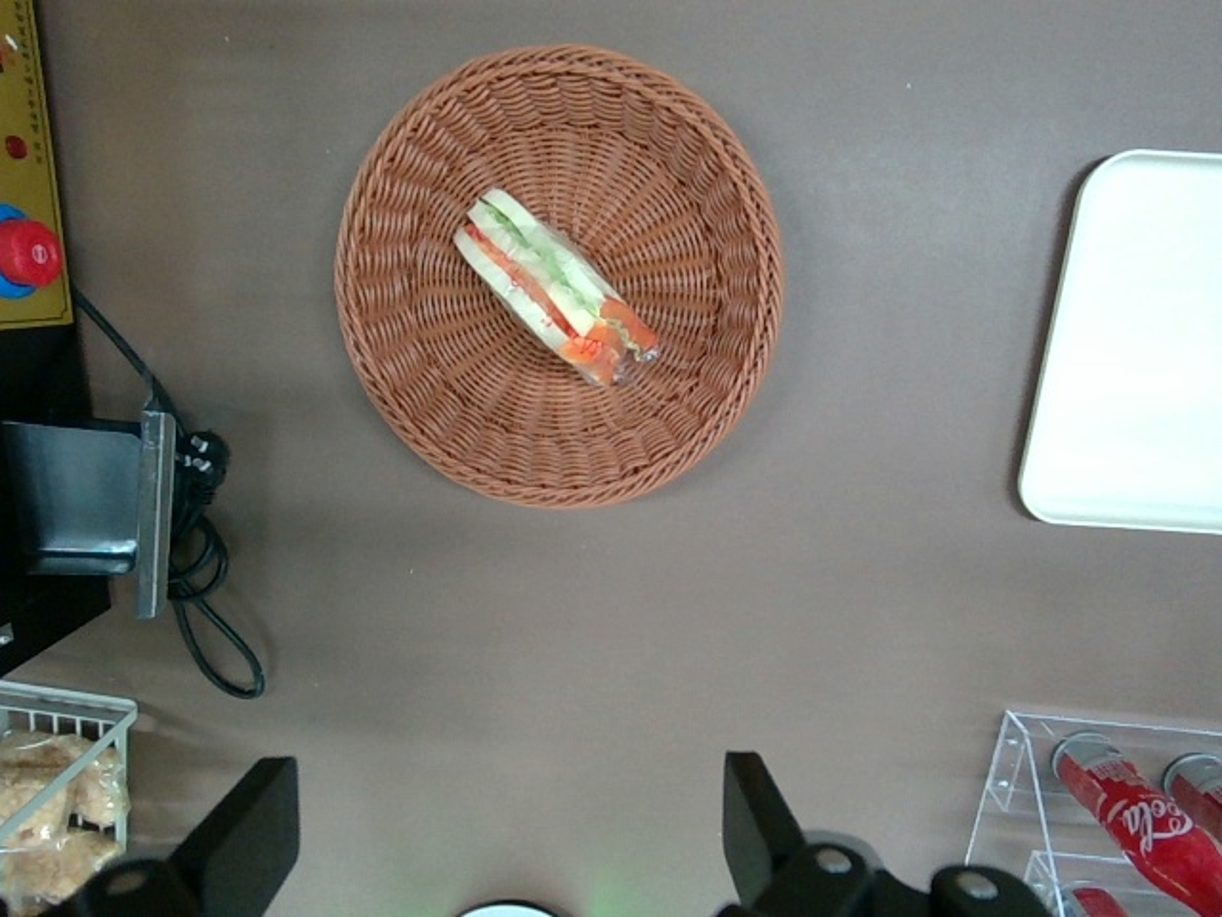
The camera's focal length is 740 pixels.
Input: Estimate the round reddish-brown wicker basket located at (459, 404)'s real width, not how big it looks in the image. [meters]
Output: 0.289 meters.
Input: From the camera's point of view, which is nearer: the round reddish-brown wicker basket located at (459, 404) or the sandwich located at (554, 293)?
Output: The sandwich.
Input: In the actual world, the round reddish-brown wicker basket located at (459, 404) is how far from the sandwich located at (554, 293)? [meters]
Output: 0.152 meters.
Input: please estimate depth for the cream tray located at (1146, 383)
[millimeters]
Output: 534 millimeters.
